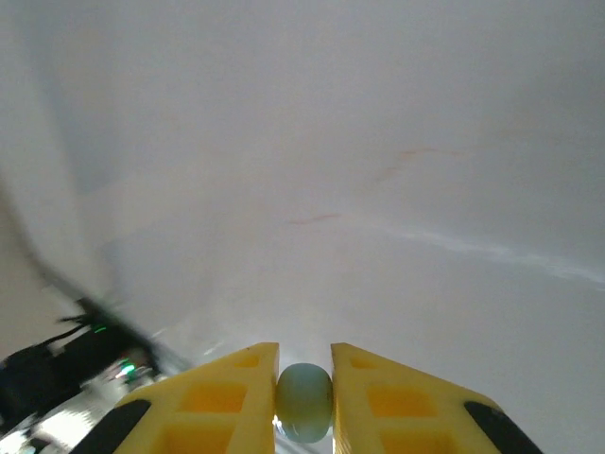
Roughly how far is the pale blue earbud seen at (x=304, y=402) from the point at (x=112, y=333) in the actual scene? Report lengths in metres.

About 0.524 m.

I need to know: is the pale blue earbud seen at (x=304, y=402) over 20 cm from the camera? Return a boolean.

False

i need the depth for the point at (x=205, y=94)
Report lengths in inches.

About 8.2 in.

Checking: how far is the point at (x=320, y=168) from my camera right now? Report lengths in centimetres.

About 18.0 cm.

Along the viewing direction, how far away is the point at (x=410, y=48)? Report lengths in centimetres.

About 13.2 cm.

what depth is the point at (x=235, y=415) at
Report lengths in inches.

About 2.3 in.

